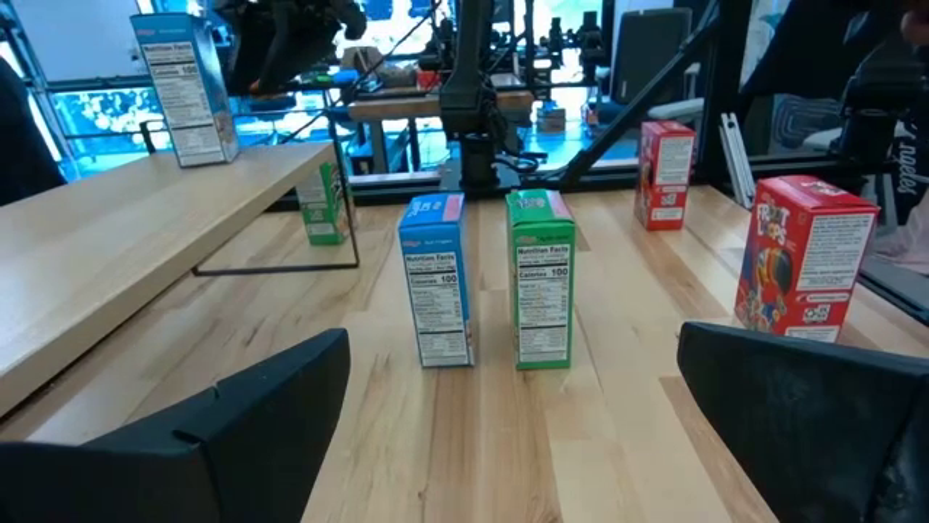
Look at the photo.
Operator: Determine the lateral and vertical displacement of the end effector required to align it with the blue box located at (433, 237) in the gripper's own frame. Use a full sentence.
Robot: The gripper should go 3.6 cm to the left and 4.0 cm down.
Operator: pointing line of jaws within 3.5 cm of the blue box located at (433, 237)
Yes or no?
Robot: no
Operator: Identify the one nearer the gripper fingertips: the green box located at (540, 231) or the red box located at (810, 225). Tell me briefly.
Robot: The green box — that one's closer.
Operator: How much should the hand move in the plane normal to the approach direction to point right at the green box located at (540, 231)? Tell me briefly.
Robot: Move 3.9 cm to the right and 3.3 cm down.
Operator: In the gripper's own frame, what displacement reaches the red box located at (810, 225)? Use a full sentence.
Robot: Shift 22.4 cm to the right, 2.7 cm down and 21.4 cm forward.
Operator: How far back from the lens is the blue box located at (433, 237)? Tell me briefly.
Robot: Roughly 33.7 cm from the viewpoint.
